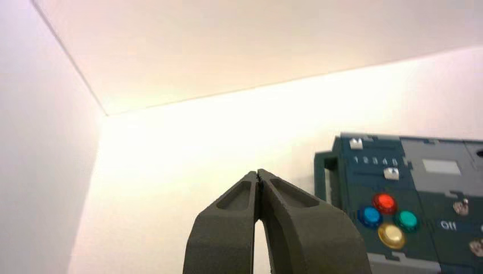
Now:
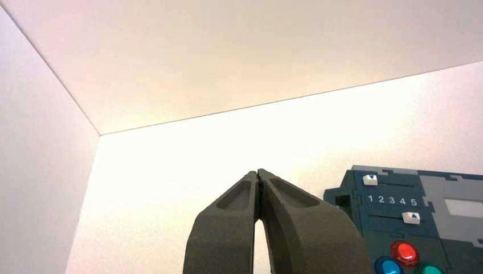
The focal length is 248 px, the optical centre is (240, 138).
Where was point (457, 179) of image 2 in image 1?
[434, 143]
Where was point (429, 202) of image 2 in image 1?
[408, 162]
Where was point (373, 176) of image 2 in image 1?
[359, 140]
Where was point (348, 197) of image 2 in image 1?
[336, 159]
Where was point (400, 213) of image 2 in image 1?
[382, 170]
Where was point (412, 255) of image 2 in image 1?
[391, 204]
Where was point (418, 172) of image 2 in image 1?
[400, 137]
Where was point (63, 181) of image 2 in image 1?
[76, 151]
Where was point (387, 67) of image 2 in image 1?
[377, 51]
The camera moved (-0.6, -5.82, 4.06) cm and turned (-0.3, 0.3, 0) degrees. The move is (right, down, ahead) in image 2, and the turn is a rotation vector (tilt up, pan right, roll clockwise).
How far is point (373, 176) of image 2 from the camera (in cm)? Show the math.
Match in image 1: (359, 140)
Lens distortion: small
Corrected for the turn = (359, 140) rotated by (0.3, -0.3, 0) degrees = (357, 139)
Disparity in y = 139 - 176 = -37 px
Pixels from centre = 139 - 138 = 1 px
Depth = (focal length * move down - pixels from centre * move ahead) / disparity = (248 * (-5.82) - 1 * 4.06) / (-37) = (-1443.36 - 4.06) / (-37) = -1447.42 / (-37) = 39.1 cm
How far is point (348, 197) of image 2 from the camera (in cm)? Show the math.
Match in image 1: (336, 159)
Lens distortion: small
Corrected for the turn = (336, 159) rotated by (0.3, -0.3, 0) degrees = (334, 158)
Disparity in y = 158 - 197 = -39 px
Pixels from centre = 158 - 138 = 20 px
Depth = (focal length * move down - pixels from centre * move ahead) / disparity = (248 * (-5.82) - 20 * 4.06) / (-39) = (-1443.36 - 81.2) / (-39) = -1524.56 / (-39) = 39.1 cm
